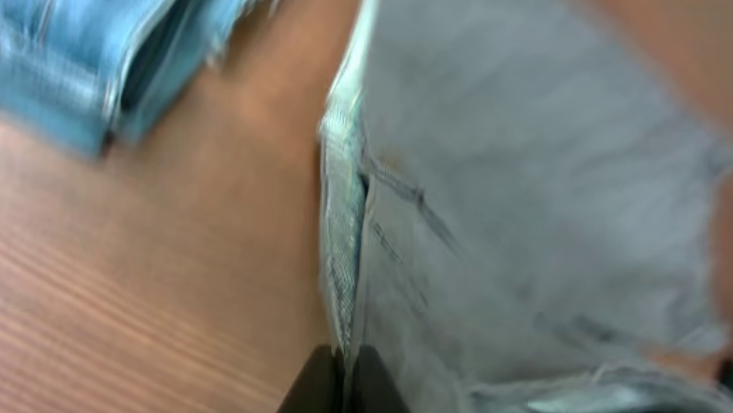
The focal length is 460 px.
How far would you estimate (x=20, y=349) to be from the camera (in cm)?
22.2

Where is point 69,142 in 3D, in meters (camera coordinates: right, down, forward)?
(-0.155, -0.033, 0.230)

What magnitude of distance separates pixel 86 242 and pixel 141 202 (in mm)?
34

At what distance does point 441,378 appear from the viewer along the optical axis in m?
0.34

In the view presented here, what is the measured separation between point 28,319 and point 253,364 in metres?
0.12

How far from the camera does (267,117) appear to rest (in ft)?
0.93

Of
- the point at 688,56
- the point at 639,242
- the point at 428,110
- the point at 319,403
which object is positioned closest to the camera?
the point at 319,403

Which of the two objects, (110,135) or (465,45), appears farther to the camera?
(465,45)

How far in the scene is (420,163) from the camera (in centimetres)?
33.3

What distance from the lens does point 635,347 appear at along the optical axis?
19.12 inches

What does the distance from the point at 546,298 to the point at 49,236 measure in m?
0.38

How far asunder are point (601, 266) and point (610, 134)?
0.13 meters

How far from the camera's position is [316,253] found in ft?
0.99

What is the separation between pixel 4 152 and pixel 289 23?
0.17 metres

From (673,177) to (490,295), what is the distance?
0.963 feet

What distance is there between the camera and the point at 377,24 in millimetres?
311

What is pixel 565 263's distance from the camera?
42.3cm

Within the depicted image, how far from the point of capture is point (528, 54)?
0.39 metres

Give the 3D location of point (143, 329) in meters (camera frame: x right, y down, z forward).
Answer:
(-0.125, 0.069, 0.251)

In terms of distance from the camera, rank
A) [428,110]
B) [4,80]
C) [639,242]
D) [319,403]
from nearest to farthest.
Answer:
[319,403] → [4,80] → [428,110] → [639,242]

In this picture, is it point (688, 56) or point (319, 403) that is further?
point (688, 56)

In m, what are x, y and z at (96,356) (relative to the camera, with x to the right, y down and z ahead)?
(-0.146, 0.081, 0.239)

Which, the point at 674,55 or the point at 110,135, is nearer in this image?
the point at 110,135
